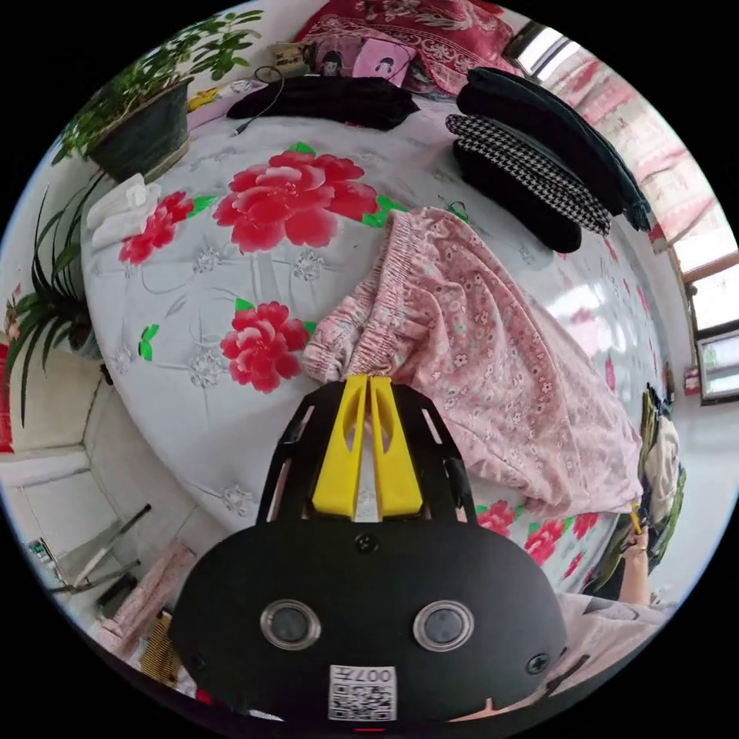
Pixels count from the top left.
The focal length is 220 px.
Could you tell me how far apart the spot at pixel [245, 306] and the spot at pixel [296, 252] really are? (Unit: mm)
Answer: distance from the spot at pixel [245, 306] to the spot at pixel [296, 252] is roughly 85 mm
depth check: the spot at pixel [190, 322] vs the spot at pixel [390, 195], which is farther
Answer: Of the spot at pixel [190, 322] and the spot at pixel [390, 195], the camera is farther from the spot at pixel [390, 195].
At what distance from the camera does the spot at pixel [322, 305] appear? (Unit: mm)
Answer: The distance from the camera to the spot at pixel [322, 305] is 215 mm.
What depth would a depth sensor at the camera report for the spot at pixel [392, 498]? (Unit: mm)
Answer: In this image, the depth of the spot at pixel [392, 498] is roughly 63 mm.
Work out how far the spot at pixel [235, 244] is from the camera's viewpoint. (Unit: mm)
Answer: The distance between the lens and the spot at pixel [235, 244] is 201 mm.
